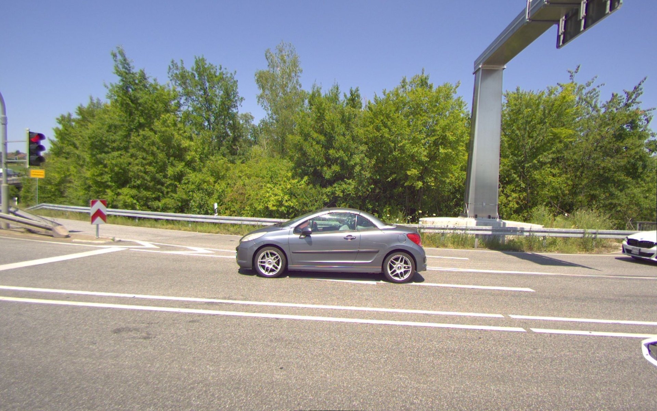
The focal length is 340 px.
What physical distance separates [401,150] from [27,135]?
1576 centimetres

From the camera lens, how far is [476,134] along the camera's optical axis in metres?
15.2

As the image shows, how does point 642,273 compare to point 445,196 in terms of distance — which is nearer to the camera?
point 642,273

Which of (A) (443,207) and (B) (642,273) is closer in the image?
(B) (642,273)

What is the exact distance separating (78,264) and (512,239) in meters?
14.6

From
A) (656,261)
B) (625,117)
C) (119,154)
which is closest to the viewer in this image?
(656,261)

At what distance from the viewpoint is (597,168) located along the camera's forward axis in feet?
69.0

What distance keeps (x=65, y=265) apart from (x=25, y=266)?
658 millimetres

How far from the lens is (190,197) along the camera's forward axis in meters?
19.4

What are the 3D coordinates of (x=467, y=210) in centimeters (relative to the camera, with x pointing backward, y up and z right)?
(-1537, -13, 622)

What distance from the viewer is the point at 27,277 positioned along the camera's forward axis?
5.88 metres

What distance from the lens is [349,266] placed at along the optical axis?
21.6 feet

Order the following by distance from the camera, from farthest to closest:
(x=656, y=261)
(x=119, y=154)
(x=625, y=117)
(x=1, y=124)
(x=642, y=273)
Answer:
1. (x=119, y=154)
2. (x=625, y=117)
3. (x=1, y=124)
4. (x=656, y=261)
5. (x=642, y=273)

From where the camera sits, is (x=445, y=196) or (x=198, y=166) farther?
(x=445, y=196)

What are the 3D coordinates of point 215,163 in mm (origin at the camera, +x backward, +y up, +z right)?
(-20319, 2592, -6976)

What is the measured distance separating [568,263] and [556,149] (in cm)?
1351

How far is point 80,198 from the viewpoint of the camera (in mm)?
22007

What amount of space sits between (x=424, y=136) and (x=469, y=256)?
313 inches

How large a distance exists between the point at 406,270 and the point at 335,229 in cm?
215

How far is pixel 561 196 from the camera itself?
67.7 feet

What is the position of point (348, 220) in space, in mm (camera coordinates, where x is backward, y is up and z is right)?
(-7072, -253, 359)

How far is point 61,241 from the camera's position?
1060 centimetres

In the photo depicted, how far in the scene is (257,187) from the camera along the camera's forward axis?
62.4 feet
